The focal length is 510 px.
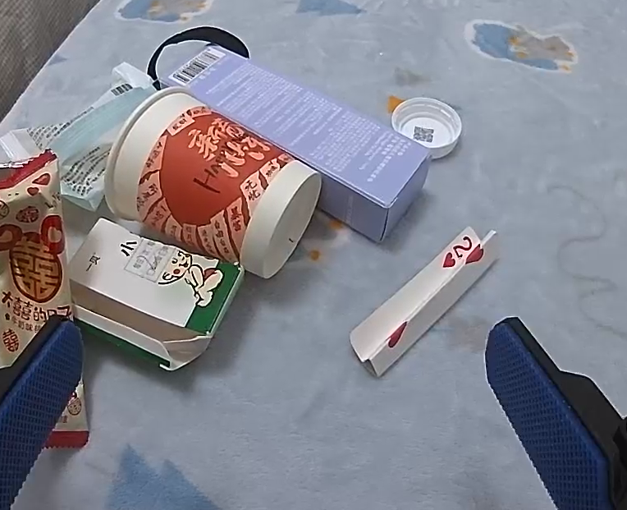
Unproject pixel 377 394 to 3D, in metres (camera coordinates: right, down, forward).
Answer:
(0.027, 0.060, 0.210)

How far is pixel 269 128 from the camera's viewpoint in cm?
24.4

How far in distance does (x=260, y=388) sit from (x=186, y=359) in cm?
3.4

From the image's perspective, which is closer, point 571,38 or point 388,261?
point 388,261

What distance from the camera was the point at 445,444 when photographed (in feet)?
0.643

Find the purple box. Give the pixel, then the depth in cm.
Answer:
[318, 130], 24.4 cm

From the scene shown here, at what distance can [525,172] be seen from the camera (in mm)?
268

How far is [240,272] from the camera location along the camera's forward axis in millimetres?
213

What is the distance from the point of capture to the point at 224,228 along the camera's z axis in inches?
8.07

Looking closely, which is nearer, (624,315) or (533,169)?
(624,315)

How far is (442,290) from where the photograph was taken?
8.73 inches

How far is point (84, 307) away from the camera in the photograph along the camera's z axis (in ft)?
0.664

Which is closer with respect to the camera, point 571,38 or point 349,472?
point 349,472

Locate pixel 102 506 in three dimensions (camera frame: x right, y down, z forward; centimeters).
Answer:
(-8.6, 11.1, 18.3)

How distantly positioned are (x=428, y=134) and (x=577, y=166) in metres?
0.094

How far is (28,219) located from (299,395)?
0.134 m

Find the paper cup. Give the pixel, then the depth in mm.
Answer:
(210, 180), 202 mm

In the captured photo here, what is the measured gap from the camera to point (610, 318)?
0.715 feet

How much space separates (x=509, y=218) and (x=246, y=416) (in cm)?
16.4
